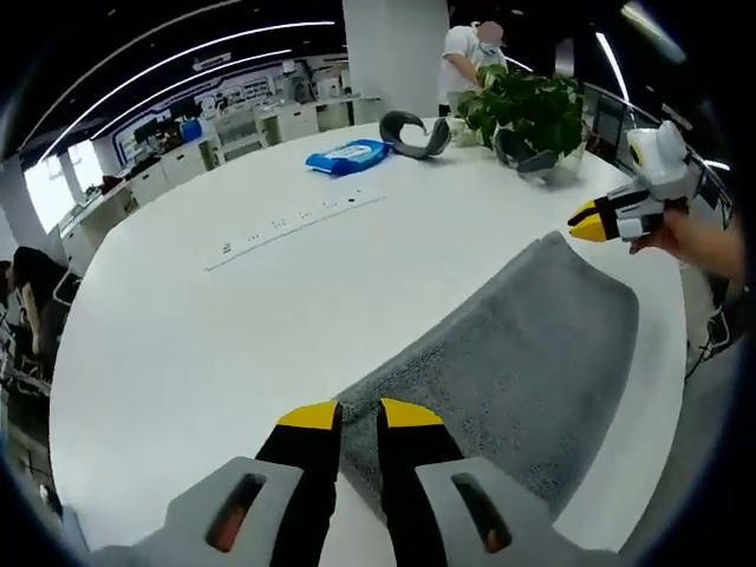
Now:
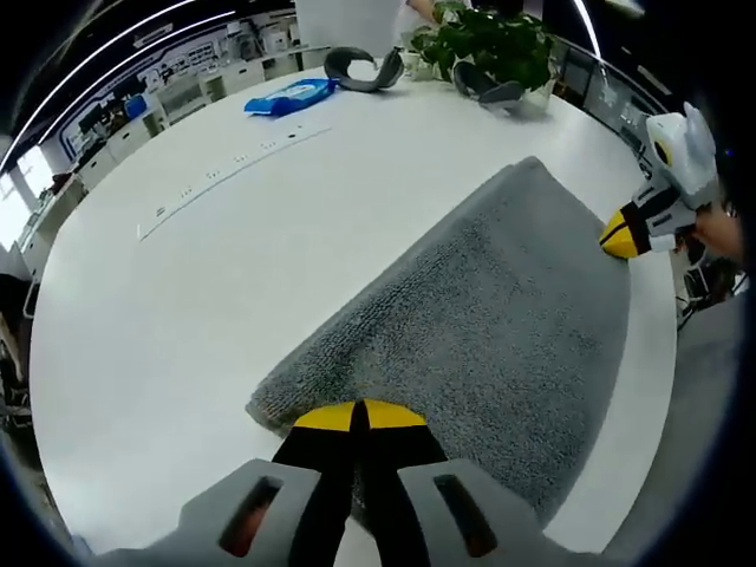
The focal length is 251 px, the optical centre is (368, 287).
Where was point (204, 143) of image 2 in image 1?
[267, 190]
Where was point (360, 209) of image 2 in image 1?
[411, 279]
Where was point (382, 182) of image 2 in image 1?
[429, 255]
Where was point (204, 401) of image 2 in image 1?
[264, 419]
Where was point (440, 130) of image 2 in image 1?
[481, 203]
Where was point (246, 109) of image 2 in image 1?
[307, 163]
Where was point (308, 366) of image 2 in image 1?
[363, 401]
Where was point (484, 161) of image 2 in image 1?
[518, 235]
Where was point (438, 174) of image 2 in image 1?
[477, 249]
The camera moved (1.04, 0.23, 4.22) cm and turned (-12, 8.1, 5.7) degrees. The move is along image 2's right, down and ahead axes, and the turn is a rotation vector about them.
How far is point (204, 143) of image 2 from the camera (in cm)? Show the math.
Match in image 1: (267, 190)
Lens distortion: too large to triangulate
Depth by eye ≈ 31.7 cm
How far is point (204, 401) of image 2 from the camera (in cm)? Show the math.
Match in image 1: (264, 419)
Lens distortion: too large to triangulate
Depth by eye ≈ 12.1 cm
